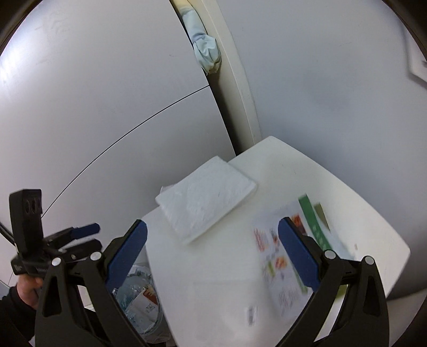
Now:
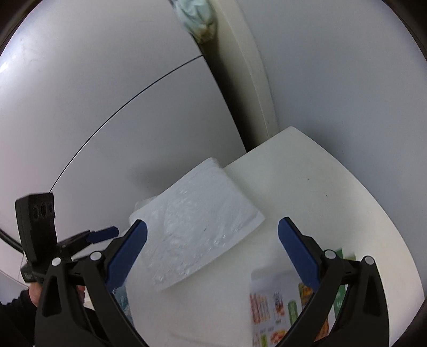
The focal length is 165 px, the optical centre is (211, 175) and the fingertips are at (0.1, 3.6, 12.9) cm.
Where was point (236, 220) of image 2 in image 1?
[238, 187]
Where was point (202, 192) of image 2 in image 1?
[214, 175]
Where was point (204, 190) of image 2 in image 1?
[215, 173]
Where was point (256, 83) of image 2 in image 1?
[246, 106]
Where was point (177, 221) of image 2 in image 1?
[197, 194]
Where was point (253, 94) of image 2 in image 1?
[244, 114]
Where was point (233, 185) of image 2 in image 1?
[234, 169]
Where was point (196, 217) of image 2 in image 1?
[211, 189]
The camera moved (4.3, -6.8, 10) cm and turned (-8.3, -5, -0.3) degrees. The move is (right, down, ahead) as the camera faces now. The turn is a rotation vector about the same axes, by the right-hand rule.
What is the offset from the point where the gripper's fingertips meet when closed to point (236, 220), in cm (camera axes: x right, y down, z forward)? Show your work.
Same point in image 1: (238, 187)
Lens distortion: small
Corrected for the turn = (238, 187) rotated by (8.3, 5, 0.3) degrees = (253, 163)
Parallax in y = 163 - 220 = -57 px
Pixels from centre = 163 - 175 = -12 px
Depth = (focal length * move down - pixels from centre * move ahead) / parallax = (165 * (-6.8) - (-12) * 10) / (-57) = (-1122 - (-120)) / (-57) = -1002 / (-57) = 17.6 cm
Right of the camera = (x - centre x) * depth / focal length = (236 - 211) * 17.6 / 165 = 2.7 cm
Down from the camera = (y - centre y) * depth / focal length = (220 - 175) * 17.6 / 165 = 4.8 cm
From the fingertips = (right, down, depth) - fingertips = (2.7, 4.8, 17.6) - (0.1, 3.6, 12.9) = (2.6, 1.2, 4.7) cm
Between the fingers? no
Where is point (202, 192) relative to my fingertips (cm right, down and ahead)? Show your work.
Same point in image 1: (214, 175)
Lens distortion: small
Corrected for the turn = (214, 175) rotated by (8.3, 5, 0.3) degrees = (229, 151)
Parallax in y = 151 - 192 = -41 px
Pixels from centre = 151 - 175 = -24 px
Depth = (focal length * move down - pixels from centre * move ahead) / parallax = (165 * (-6.8) - (-24) * 10) / (-41) = (-1122 - (-240)) / (-41) = -882 / (-41) = 21.5 cm
Right of the camera = (x - centre x) * depth / focal length = (202 - 211) * 21.5 / 165 = -1.2 cm
Down from the camera = (y - centre y) * depth / focal length = (192 - 175) * 21.5 / 165 = 2.2 cm
From the fingertips = (right, down, depth) - fingertips = (-1.2, 2.2, 21.5) - (0.1, 3.6, 12.9) = (-1.3, -1.4, 8.6) cm
Between the fingers? no
